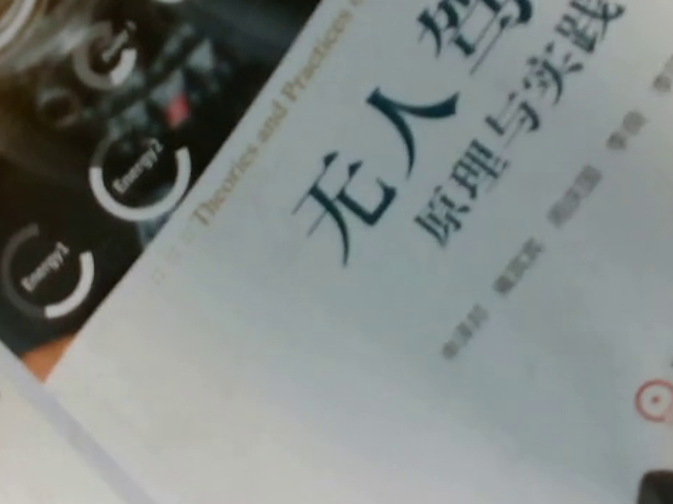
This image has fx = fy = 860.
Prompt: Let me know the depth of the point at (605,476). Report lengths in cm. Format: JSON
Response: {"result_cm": 14.2}

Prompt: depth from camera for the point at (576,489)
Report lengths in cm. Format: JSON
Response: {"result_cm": 14.3}

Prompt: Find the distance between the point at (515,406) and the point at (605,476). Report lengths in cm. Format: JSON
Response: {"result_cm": 1.8}

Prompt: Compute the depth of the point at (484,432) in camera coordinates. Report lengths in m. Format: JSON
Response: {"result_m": 0.147}

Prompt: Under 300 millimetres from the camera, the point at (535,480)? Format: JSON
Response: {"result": true}

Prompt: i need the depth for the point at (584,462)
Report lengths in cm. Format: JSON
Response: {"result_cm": 14.3}

